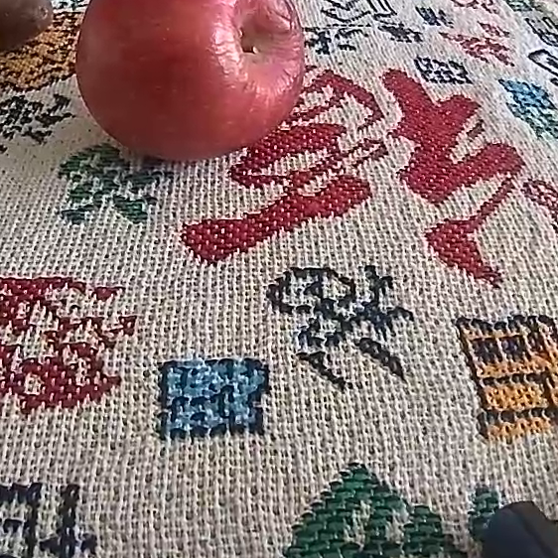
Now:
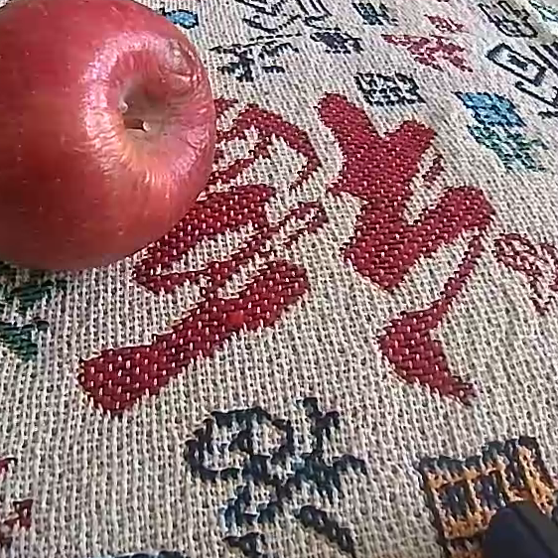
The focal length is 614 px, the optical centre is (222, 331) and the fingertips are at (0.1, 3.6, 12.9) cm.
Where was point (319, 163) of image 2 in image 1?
[382, 115]
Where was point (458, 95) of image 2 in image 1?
[500, 82]
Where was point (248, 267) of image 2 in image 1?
[323, 177]
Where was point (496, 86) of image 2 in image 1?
[534, 79]
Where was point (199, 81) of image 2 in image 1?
[295, 27]
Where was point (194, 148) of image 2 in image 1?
[288, 75]
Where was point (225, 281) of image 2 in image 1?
[304, 184]
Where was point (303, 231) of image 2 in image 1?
[367, 158]
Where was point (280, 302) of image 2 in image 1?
[348, 202]
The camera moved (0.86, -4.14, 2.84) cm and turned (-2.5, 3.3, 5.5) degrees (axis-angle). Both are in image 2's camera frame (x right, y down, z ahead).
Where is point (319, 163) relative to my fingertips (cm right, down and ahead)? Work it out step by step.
Same point in image 1: (382, 115)
Lens distortion: too large to triangulate
Estimated depth ≈ 17.6 cm
Right of the camera ≈ 2.9 cm
Down from the camera ≈ -5.0 cm
Offset = (right, down, depth) - fingertips = (2.9, -5.0, 17.6) - (0.1, 3.6, 12.9) = (2.8, -8.6, 4.7) cm
Would the fingertips close on that exact spot? no
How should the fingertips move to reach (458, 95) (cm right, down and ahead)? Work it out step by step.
Same point in image 1: (500, 82)
Lens distortion: too large to triangulate
Estimated depth ≈ 20.3 cm
Right of the camera ≈ 8.7 cm
Down from the camera ≈ -8.7 cm
Offset = (right, down, depth) - fingertips = (8.7, -8.7, 20.3) - (0.1, 3.6, 12.9) = (8.6, -12.3, 7.4) cm
Would the fingertips close on that exact spot? no
